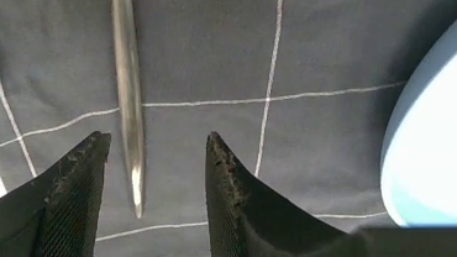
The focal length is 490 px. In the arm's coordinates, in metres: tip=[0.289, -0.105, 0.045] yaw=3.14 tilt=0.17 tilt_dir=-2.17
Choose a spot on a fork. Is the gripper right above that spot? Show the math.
Fork: pixel (119, 6)
Spot straight below the gripper: (147, 71)
Error right in the image ~ -0.008 m
Error up in the image ~ 0.030 m
Image right, in the arm's axes = (cos(yaw), sin(yaw)) = (cos(3.14), sin(3.14)) = (-1.000, 0.002)
Image up, in the arm's axes = (-sin(yaw), cos(yaw)) = (-0.002, -1.000)
Move = error right * image right + error up * image up = -0.008 * (-1.000, 0.002) + 0.030 * (-0.002, -1.000) = (0.008, -0.030) m
Goal = tip + move = (0.289, -0.105) + (0.008, -0.030) = (0.297, -0.135) m
Length of the move = sqrt(0.008**2 + (-0.030)**2) = 0.031 m
Lined up (within 0.02 m)? 0.031 >= 0.02, so no
